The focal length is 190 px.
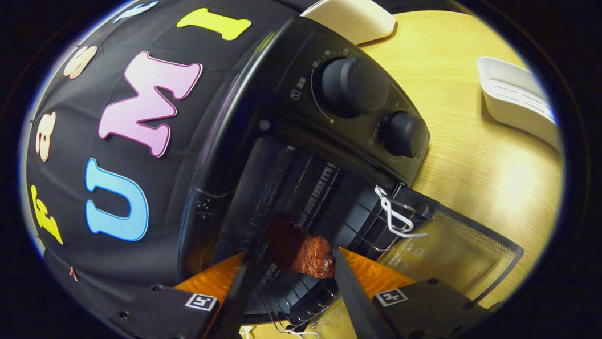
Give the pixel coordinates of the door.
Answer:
(450, 250)

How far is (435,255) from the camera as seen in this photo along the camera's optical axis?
0.437 ft

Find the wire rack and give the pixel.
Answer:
(296, 302)

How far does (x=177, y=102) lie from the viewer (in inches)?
18.07

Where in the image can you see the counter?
[467,153]

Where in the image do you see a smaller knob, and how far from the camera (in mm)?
(404, 133), 103 mm

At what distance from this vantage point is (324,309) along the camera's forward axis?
173 millimetres

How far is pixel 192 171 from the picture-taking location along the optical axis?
1.759 ft

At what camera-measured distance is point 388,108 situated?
0.347 feet

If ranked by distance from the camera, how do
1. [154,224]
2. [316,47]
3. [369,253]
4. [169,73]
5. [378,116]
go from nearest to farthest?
[316,47] → [378,116] → [369,253] → [169,73] → [154,224]

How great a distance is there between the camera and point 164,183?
19.46 inches

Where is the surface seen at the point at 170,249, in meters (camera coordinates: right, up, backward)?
(-0.497, -0.347, -0.525)

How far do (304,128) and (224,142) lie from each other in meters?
0.038

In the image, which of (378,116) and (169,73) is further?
(169,73)

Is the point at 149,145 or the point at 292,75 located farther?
the point at 149,145

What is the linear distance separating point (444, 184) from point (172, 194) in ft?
2.265

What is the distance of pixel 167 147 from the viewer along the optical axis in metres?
0.479

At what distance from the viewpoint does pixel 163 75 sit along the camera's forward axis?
404 mm

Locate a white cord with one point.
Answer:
[394, 213]

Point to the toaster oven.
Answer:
(284, 153)

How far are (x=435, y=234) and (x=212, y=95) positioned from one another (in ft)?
2.165

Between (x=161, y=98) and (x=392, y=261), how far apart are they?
713 mm

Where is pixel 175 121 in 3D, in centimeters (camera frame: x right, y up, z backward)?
(-39.1, 17.8, -47.4)
